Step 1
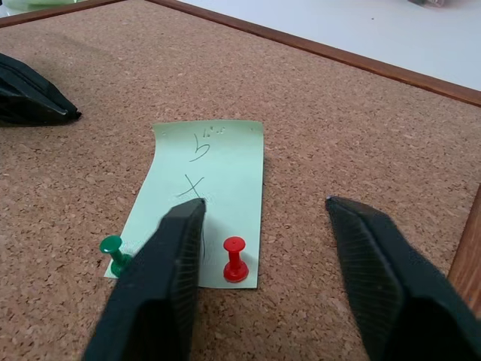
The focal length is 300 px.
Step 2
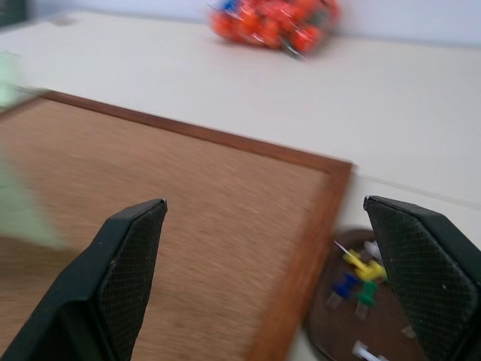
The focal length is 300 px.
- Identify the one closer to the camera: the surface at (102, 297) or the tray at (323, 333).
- the surface at (102, 297)
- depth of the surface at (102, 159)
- approximately 24.8 centimeters
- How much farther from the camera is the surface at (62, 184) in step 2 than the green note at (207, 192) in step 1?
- 10.5 centimeters
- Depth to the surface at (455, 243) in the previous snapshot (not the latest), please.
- approximately 10.7 centimeters
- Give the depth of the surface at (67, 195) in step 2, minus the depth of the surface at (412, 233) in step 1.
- 10.8 centimeters
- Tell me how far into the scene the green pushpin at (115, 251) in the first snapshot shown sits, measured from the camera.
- approximately 9.0 centimeters
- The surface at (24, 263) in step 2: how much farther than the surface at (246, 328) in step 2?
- approximately 3.4 centimeters
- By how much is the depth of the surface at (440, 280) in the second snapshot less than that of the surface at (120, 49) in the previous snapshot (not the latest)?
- 16.0 centimeters
